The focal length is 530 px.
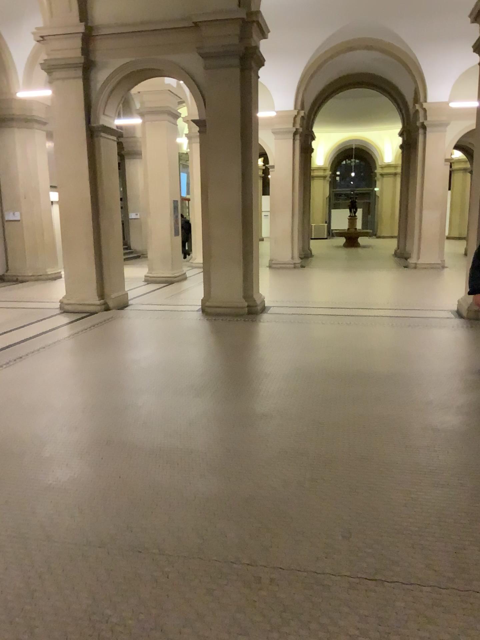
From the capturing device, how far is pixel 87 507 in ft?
10.0

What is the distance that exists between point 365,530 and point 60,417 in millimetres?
2694

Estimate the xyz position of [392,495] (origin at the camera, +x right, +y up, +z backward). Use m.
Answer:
(0.91, -1.08, -3.14)

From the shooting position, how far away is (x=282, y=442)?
389cm

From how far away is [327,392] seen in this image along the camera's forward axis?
489cm

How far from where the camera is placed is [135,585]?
2410 mm

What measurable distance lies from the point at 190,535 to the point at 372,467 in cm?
134

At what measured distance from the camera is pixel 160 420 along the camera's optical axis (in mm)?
4340

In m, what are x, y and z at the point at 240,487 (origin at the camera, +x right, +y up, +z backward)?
(0.01, -1.07, -3.26)

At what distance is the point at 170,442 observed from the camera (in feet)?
12.8

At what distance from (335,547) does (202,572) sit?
26.6 inches

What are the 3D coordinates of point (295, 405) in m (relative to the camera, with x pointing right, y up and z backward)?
(0.49, -0.80, -4.62)

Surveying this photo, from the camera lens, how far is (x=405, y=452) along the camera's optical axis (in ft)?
12.1

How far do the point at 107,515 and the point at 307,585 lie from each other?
47.1 inches

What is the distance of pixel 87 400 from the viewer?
4.79 metres

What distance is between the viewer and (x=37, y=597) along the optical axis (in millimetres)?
2326
